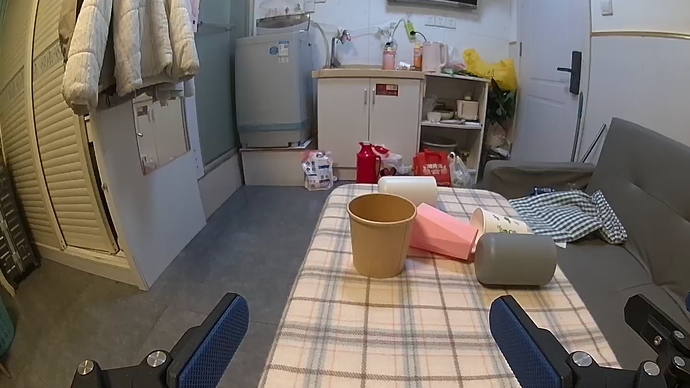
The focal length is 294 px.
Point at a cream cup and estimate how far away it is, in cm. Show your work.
Position in the image: (408, 188)
Endpoints: (378, 189), (437, 192)
Apparent span = sqrt((437 - 378)^2 + (192 - 189)^2) = 59 px
True span ≈ 10.5 cm
Depth = focal length * true span / apparent span = 294 * 10.5 / 59 = 52.3 cm
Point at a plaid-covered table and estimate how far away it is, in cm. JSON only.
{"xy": [403, 344], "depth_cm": 28.0}
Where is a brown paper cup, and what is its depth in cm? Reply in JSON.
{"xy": [380, 233], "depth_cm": 34.3}
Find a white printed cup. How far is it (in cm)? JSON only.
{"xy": [499, 221], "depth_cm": 40.0}
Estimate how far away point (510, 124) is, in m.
2.092
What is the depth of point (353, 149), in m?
2.000
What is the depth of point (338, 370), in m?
0.249
